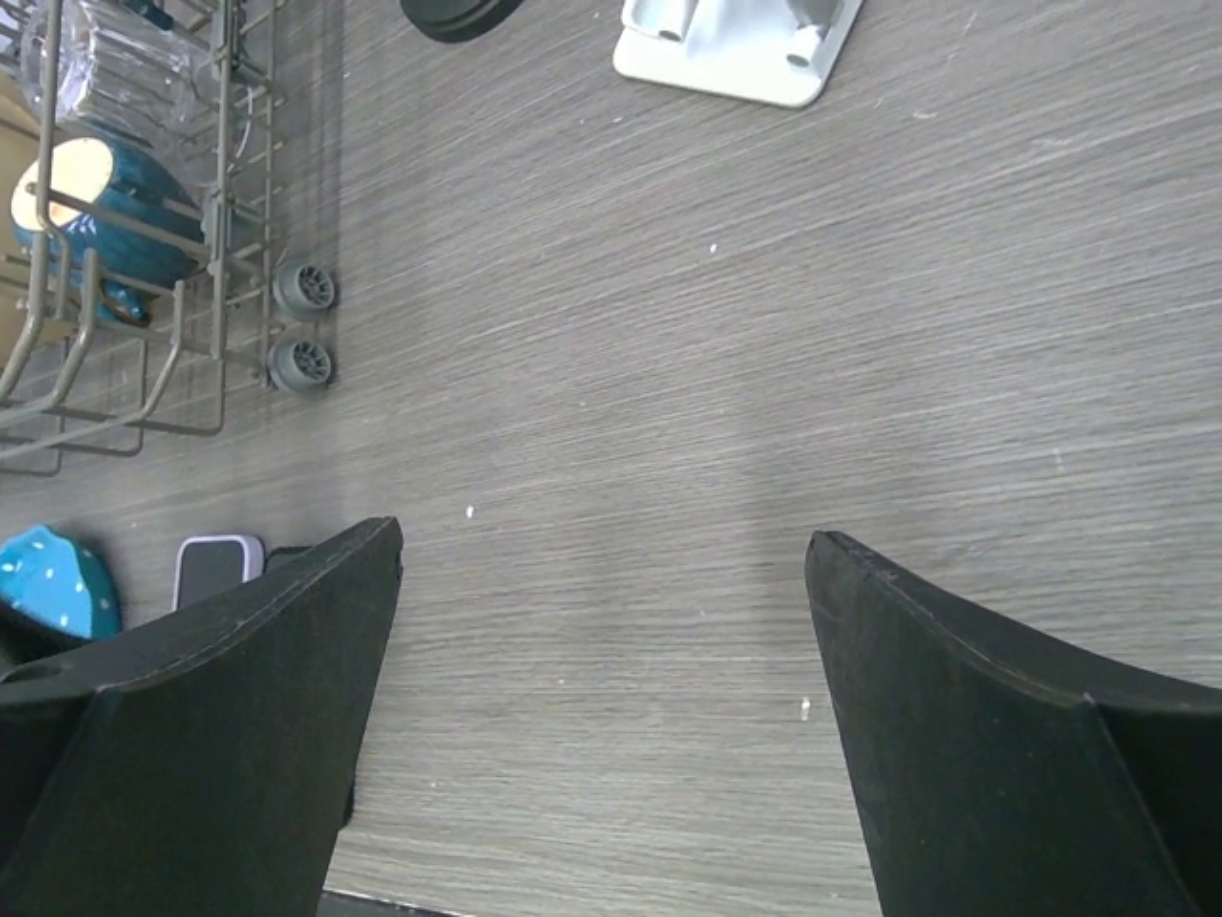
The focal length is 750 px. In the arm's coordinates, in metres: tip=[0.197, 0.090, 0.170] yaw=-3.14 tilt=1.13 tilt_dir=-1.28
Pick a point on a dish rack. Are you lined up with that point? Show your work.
Dish rack: at (41, 402)
Spot straight below the gripper: (825, 568)
Error right in the image ≈ -0.310 m
Error up in the image ≈ 0.071 m
Image right, in the arm's axes = (cos(yaw), sin(yaw)) = (cos(-3.14), sin(-3.14)) = (-1.000, -0.002)
Image up, in the arm's axes = (-sin(yaw), cos(yaw)) = (0.002, -1.000)
Move = error right × image right + error up × image up = -0.310 × (-1.000, -0.002) + 0.071 × (0.002, -1.000) = (0.310, -0.070) m
New position = tip + move = (0.197, 0.090) + (0.310, -0.070) = (0.507, 0.020) m
Distance to move = √(0.310² + (-0.070)²) = 0.318 m
Lined up (within 0.02 m)? 0.318 ≥ 0.02, so no
